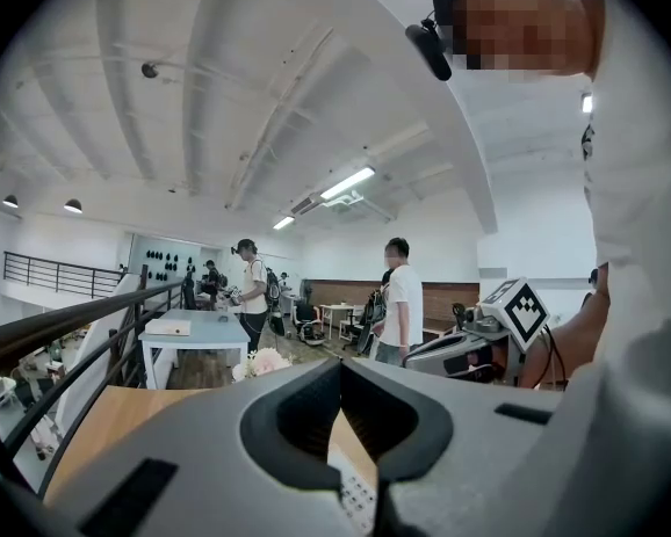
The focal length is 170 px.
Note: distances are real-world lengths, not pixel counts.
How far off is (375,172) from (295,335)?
11.553 feet

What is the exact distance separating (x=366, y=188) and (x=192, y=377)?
4051 mm

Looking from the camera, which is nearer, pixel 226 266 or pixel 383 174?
pixel 383 174

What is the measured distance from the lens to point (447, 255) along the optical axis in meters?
2.775

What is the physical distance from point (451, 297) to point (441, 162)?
2.220m

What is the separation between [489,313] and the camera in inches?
7.17

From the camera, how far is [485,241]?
6.825ft

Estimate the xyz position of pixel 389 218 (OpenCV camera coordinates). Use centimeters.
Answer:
(115.9, -108.1, 362.5)

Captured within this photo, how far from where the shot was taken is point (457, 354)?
16.3 centimetres

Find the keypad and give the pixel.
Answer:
[356,499]

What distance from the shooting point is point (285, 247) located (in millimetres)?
5864

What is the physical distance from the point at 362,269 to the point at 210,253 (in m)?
4.748

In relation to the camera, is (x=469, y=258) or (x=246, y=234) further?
(x=246, y=234)

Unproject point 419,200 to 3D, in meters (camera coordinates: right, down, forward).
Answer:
(1.682, -1.385, 3.211)

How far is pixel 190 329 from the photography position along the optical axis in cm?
114.2

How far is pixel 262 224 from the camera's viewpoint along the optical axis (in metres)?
5.579

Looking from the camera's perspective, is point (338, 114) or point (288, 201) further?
point (288, 201)

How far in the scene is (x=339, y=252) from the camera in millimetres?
4853
